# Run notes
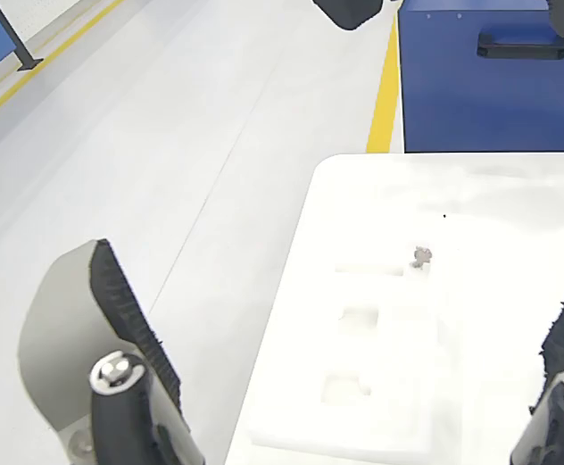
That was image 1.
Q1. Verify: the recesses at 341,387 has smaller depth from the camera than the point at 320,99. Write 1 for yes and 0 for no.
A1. 1

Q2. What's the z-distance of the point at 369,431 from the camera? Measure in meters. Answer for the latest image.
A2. 0.43 meters

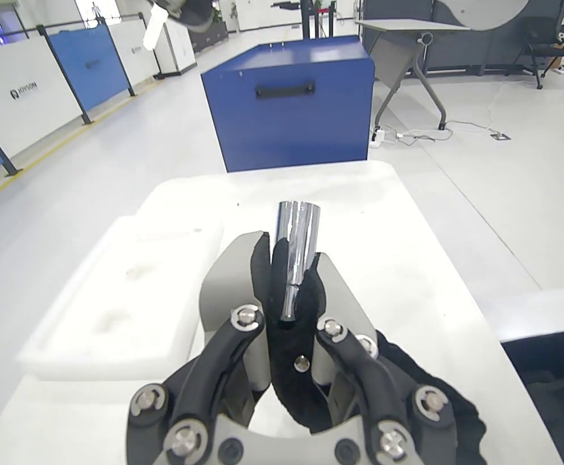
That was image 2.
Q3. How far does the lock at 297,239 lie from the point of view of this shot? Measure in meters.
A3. 0.12 meters

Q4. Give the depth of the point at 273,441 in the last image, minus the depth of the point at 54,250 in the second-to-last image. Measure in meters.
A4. -1.74 meters

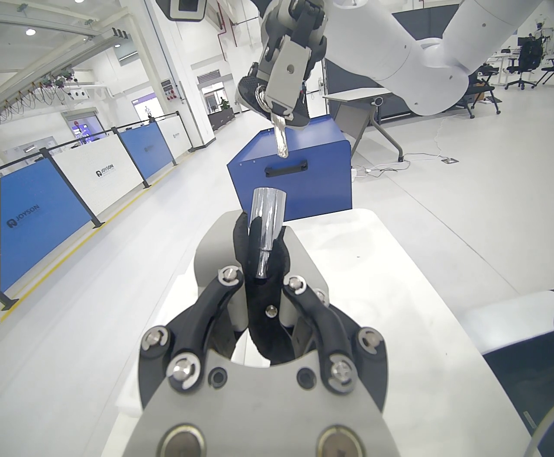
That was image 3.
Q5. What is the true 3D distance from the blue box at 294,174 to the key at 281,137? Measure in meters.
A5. 0.57 meters

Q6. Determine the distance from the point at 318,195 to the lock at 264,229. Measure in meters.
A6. 0.64 meters

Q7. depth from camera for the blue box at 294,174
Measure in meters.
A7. 0.69 meters

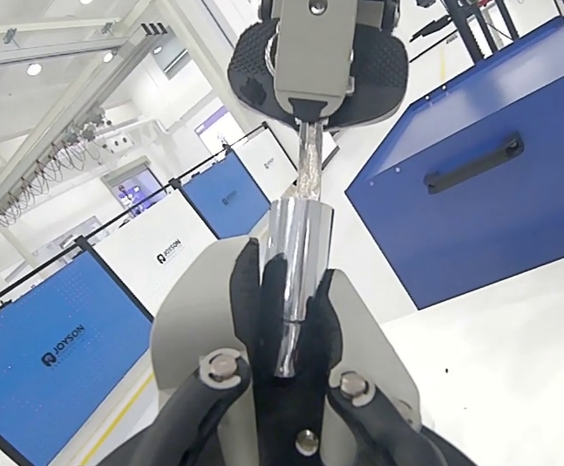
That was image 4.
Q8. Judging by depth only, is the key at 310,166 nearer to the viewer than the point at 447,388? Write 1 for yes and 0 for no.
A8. 1

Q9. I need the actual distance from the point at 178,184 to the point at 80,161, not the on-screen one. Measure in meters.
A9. 2.28 meters

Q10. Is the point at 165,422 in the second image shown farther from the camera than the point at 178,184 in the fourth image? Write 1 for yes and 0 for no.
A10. 0

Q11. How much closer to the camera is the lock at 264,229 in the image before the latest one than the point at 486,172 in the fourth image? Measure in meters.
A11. 0.49 meters

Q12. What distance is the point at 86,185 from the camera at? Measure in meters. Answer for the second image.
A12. 2.25 meters

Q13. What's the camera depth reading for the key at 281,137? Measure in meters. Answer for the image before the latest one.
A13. 0.14 meters

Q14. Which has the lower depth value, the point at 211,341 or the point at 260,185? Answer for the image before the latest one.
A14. The point at 211,341

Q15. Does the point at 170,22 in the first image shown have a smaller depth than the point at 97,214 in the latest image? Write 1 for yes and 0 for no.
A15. 1

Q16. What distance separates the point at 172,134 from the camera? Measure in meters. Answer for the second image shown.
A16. 2.94 meters

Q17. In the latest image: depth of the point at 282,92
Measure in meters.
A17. 0.13 meters

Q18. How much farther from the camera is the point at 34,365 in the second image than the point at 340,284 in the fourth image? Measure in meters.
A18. 0.19 meters

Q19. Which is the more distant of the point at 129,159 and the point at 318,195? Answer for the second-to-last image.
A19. The point at 129,159

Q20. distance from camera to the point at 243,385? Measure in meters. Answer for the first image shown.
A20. 1.20 meters

